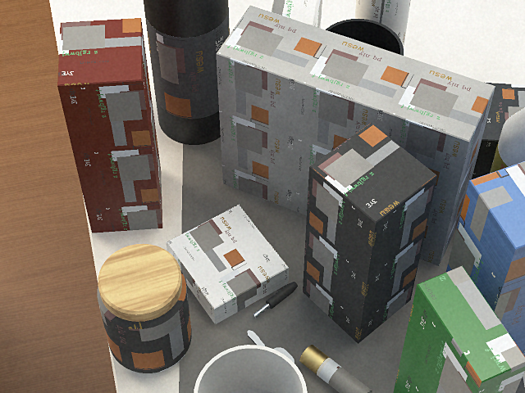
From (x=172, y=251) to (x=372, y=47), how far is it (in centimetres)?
25.3

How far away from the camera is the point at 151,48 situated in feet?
3.183

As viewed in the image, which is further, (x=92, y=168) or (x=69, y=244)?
(x=69, y=244)

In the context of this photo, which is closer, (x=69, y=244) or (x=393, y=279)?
(x=393, y=279)

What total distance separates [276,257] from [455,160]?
0.190 metres

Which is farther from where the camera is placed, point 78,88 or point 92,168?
point 92,168

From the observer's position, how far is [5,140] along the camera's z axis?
6.146 ft

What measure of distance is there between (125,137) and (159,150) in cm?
16.8

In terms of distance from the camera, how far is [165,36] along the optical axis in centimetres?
93.5

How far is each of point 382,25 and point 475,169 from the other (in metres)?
0.163

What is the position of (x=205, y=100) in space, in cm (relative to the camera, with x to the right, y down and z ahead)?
(-5.4, -9.2, 100.1)

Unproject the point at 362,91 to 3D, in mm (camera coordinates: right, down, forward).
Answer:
(81, -85, 850)

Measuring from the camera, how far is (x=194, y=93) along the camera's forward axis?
38.94 inches

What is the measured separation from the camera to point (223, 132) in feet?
3.136

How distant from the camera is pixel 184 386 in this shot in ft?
2.930

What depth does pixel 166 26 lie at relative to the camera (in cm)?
92.3

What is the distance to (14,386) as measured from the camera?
1587 millimetres

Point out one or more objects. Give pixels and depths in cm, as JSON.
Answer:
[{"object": "jar", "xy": [144, 308], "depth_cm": 82.1}]
